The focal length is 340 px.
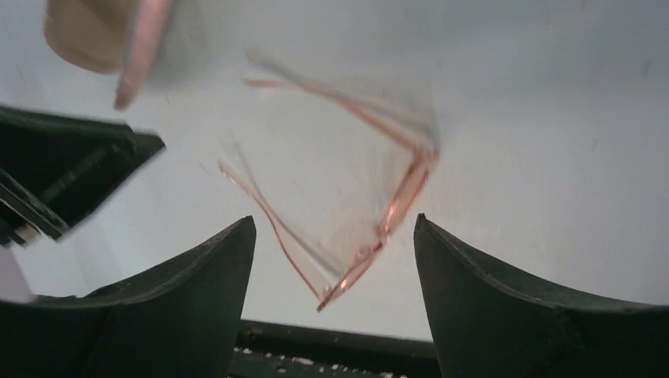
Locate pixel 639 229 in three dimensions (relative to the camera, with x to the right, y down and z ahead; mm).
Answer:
(168, 23, 187)

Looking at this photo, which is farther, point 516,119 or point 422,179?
point 422,179

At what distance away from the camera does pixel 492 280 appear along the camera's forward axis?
0.083m

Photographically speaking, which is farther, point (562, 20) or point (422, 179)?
point (422, 179)

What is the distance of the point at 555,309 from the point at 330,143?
207 mm

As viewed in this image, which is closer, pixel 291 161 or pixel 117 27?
pixel 291 161

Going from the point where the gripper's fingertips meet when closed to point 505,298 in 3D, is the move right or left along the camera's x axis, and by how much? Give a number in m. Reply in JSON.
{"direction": "right", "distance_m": 0.037}

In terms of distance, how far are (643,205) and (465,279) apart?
16.1 centimetres

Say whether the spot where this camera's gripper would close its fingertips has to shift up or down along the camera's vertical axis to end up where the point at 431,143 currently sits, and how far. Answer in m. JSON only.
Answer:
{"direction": "up", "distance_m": 0.046}

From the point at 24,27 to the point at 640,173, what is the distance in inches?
22.15

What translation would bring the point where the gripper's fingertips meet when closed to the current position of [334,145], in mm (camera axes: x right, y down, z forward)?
(-1, -49, 102)

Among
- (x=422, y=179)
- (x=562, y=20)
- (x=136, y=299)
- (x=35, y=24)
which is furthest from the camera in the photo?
(x=35, y=24)

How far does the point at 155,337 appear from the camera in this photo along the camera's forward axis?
0.068 metres

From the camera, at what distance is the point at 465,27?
193 mm

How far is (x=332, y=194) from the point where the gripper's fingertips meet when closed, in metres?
0.117

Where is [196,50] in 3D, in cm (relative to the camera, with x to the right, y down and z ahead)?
(-11.7, -11.5, 27.9)

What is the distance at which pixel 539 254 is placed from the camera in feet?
0.703

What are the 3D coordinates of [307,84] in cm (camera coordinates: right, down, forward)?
(-2.2, -7.6, 24.6)

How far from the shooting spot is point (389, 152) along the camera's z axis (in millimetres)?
235

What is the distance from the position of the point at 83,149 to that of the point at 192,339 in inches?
6.51

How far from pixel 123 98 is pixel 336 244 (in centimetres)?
25.0

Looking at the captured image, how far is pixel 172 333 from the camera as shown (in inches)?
2.97

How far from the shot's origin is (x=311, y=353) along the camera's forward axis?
336 mm

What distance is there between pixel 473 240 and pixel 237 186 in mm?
200

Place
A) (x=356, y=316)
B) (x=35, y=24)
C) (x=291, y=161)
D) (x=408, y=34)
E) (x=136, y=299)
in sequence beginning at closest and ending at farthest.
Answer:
(x=136, y=299) < (x=408, y=34) < (x=291, y=161) < (x=356, y=316) < (x=35, y=24)

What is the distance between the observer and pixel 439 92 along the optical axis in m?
0.210

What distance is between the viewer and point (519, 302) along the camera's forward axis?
2.60 inches
